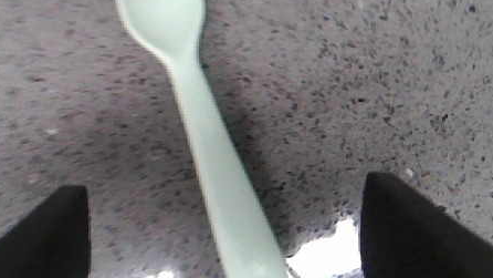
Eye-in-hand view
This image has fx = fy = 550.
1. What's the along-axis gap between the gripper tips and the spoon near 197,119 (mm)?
94
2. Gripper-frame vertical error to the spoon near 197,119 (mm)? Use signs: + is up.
-23
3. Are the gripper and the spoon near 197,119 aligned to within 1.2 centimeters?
no
